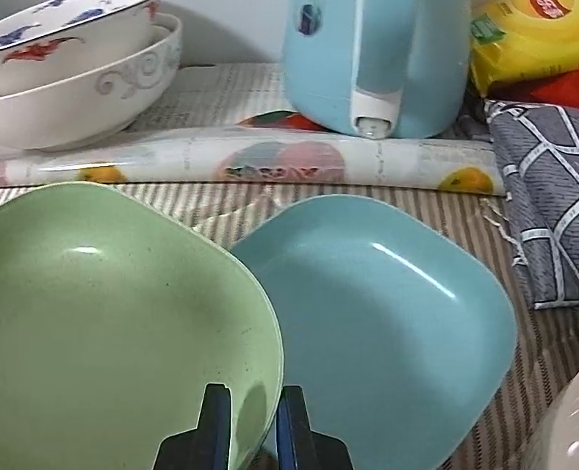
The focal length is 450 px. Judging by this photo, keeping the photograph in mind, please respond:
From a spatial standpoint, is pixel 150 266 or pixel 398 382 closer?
pixel 150 266

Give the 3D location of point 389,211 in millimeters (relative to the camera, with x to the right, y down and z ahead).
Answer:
(56, -13, 248)

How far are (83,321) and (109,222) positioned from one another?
3.9 centimetres

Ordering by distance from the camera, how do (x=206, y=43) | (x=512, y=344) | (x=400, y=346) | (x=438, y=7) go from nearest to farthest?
(x=512, y=344), (x=400, y=346), (x=438, y=7), (x=206, y=43)

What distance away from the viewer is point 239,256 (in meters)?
0.232

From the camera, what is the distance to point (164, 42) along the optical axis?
0.298 m

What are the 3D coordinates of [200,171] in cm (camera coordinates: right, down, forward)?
(-5.8, -4.2, 29.2)

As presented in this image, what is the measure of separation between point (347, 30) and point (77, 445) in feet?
0.884

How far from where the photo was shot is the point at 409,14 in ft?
0.676

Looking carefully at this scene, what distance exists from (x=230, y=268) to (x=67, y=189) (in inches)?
2.98

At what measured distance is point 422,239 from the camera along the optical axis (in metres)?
0.239

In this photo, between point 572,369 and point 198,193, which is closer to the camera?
point 572,369

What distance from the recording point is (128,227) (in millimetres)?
163

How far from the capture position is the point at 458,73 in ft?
1.001

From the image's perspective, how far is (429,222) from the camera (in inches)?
11.07

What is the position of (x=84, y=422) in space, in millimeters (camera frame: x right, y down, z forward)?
(-70, 64, 135)

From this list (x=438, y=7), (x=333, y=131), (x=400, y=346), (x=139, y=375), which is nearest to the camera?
(x=139, y=375)

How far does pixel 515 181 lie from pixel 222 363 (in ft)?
0.685

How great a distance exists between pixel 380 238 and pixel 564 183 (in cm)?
11.3

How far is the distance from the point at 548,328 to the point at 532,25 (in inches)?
9.92

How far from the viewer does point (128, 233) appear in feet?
0.536

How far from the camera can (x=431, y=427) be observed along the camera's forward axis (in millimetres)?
180

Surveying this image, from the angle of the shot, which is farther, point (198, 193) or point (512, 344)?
point (198, 193)
